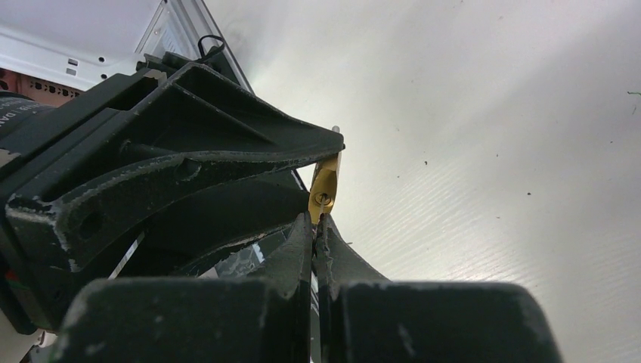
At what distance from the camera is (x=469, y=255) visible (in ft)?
1.048

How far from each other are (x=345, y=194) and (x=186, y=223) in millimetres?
266

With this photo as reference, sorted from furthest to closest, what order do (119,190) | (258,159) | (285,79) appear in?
1. (285,79)
2. (258,159)
3. (119,190)

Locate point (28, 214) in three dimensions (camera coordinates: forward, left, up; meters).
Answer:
(0.075, 0.067, -0.007)

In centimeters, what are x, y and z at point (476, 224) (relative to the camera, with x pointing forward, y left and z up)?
(31.6, -15.3, -4.0)

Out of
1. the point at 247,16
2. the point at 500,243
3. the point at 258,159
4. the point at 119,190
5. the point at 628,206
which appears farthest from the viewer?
the point at 247,16

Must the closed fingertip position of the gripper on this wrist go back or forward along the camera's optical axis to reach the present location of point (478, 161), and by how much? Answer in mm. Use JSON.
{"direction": "forward", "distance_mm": 166}

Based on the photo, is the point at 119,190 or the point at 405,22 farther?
the point at 405,22

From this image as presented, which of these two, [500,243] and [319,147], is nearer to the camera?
[319,147]

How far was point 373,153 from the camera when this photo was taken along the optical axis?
381 millimetres

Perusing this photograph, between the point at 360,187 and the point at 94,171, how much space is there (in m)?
0.320

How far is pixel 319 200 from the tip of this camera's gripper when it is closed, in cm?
1.4

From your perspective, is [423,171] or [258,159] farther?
[423,171]

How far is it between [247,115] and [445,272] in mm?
271

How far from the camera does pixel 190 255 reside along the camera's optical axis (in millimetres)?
142

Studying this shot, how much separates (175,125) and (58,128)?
0.041 meters

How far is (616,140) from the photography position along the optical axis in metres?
0.257

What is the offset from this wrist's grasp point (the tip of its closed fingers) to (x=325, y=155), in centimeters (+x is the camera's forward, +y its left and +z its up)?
(0.4, -0.5, 3.0)

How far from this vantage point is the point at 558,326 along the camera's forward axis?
0.913ft

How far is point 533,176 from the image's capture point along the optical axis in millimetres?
289

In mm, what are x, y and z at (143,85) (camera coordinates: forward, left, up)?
(135, 73, 40)

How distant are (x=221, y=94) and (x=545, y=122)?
277 millimetres

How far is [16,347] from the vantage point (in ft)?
0.357

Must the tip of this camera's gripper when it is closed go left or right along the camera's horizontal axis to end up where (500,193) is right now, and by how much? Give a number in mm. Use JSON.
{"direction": "right", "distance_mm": 171}

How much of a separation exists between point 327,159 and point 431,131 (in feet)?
0.722

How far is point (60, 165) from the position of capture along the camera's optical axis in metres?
0.084

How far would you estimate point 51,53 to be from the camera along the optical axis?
1.121 feet
